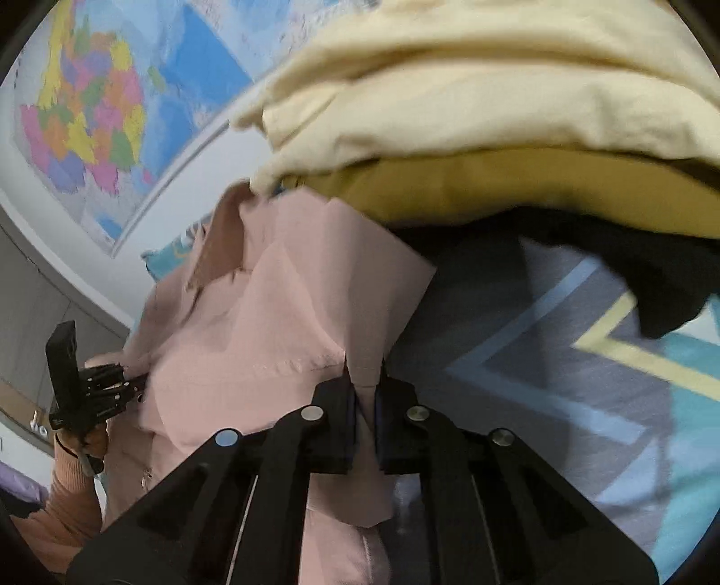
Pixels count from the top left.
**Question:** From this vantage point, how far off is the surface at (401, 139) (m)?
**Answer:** I'd say 0.109 metres.

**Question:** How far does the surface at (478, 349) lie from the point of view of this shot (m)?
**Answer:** Looks like 0.136 metres.

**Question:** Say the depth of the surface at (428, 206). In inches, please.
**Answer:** Close to 4.9 inches.

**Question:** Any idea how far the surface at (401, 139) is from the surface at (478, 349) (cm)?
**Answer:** Straight line: 11.1 centimetres.

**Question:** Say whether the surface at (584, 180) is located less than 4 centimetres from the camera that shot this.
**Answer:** No

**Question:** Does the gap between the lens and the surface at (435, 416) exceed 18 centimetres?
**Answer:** No

